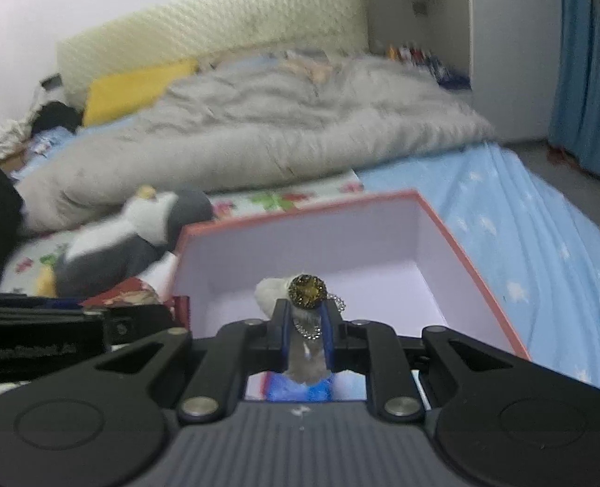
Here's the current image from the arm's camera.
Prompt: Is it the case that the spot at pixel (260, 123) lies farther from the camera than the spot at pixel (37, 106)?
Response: no

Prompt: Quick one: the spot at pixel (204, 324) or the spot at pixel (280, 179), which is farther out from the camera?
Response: the spot at pixel (280, 179)

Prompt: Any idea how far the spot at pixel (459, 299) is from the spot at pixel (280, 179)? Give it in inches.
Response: 17.6 inches

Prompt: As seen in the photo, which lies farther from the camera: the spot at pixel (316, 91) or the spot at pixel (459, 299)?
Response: the spot at pixel (316, 91)

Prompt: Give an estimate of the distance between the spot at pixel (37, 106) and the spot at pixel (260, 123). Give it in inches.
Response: 68.4 inches

